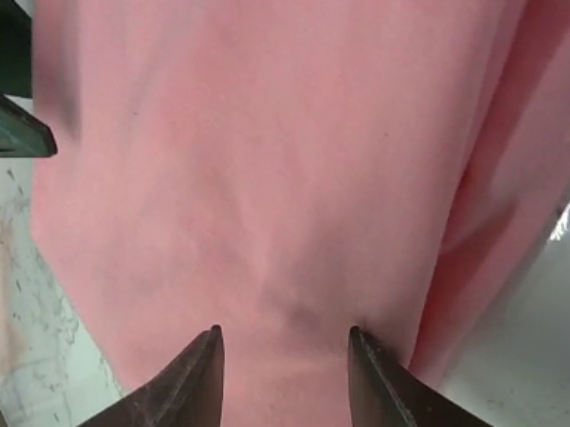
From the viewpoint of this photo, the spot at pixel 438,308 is 13.5 cm away.
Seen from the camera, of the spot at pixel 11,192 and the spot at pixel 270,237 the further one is the spot at pixel 11,192.
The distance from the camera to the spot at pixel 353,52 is 12.9 cm.
